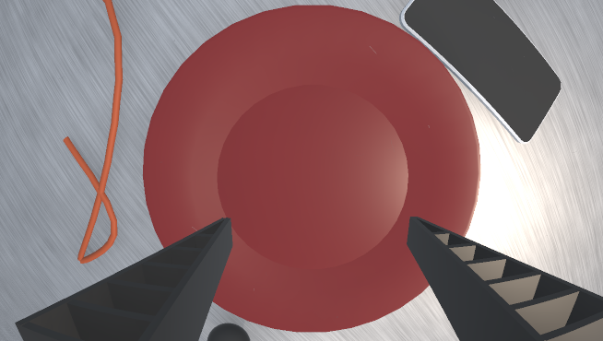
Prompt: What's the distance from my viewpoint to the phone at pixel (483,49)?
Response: Approx. 8.3 in.

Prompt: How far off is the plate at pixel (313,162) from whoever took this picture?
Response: Approx. 9.3 in.

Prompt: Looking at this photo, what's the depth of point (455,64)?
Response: Approx. 8.4 in.

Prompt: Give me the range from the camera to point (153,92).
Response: Approx. 9.0 in.

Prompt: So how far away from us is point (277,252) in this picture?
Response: Approx. 10.0 in.

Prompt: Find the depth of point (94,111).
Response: Approx. 9.2 in.

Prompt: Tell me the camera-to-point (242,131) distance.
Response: Approx. 9.1 in.

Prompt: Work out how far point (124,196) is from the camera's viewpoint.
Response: Approx. 9.9 in.

